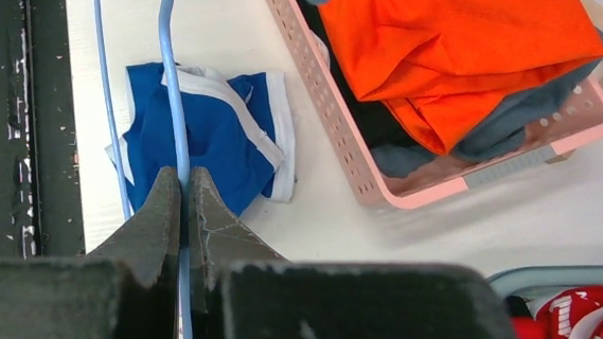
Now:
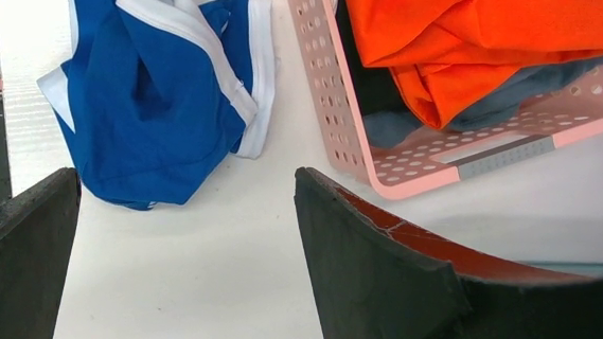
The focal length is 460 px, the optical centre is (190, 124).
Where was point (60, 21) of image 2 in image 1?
[122, 106]
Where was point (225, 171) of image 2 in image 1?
[263, 215]
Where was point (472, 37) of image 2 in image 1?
[446, 68]
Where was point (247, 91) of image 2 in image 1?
[271, 140]
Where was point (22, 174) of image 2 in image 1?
[94, 230]
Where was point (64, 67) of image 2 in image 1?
[124, 135]
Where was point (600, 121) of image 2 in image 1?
[596, 127]
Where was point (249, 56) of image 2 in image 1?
[270, 114]
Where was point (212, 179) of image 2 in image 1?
[253, 223]
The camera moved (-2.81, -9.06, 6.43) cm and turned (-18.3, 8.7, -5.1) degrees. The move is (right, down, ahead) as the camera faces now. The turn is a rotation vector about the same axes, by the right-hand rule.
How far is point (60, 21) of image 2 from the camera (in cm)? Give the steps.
Same point in image 1: (122, 106)
Lens distortion: small
Without the rotation = (122, 106) rotated by (18.3, -8.7, 5.1) degrees = (49, -62)
Parallax in y = -62 - 21 = -83 px
Pixels from centre = -62 - 124 = -186 px
Depth = (focal length · move down - pixels from centre · move ahead) / parallax = (460 · (-9.06) - (-186) · 6.43) / (-83) = (-4167.6 - (-1195.98)) / (-83) = -2971.62 / (-83) = 35.8 cm
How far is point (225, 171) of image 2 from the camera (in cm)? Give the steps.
Same point in image 1: (263, 215)
Lens distortion: small
Without the rotation = (263, 215) rotated by (18.3, -8.7, 5.1) degrees = (190, 69)
Parallax in y = 69 - 171 = -102 px
Pixels from centre = 69 - 124 = -55 px
Depth = (focal length · move down - pixels from centre · move ahead) / parallax = (460 · (-9.06) - (-55) · 6.43) / (-102) = (-4167.6 - (-353.65)) / (-102) = -3813.95 / (-102) = 37.4 cm
